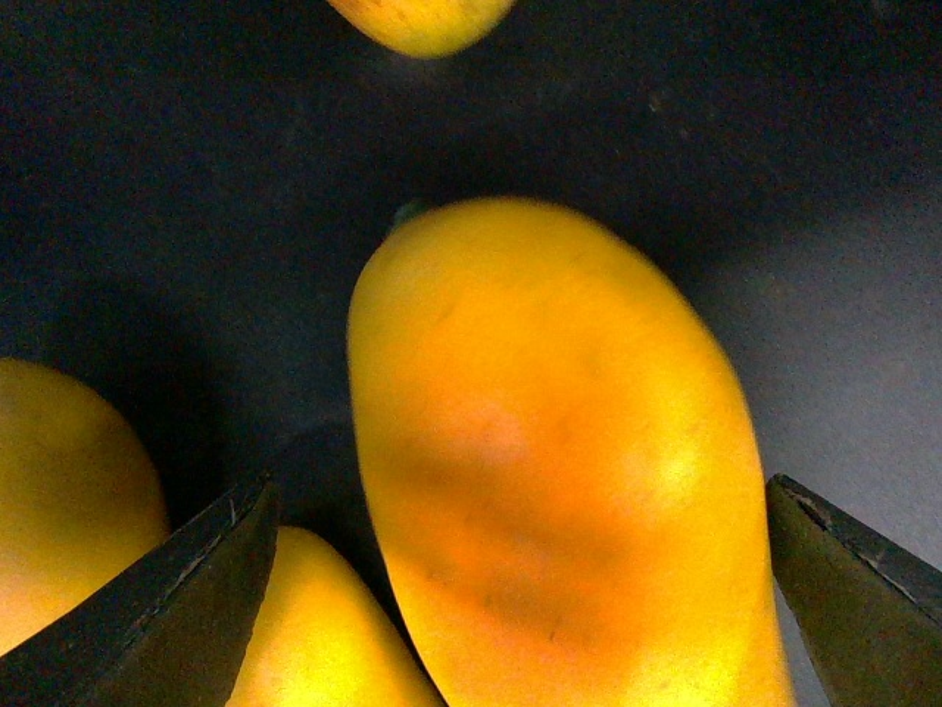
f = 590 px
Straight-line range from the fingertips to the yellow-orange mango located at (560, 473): 2.8 centimetres.
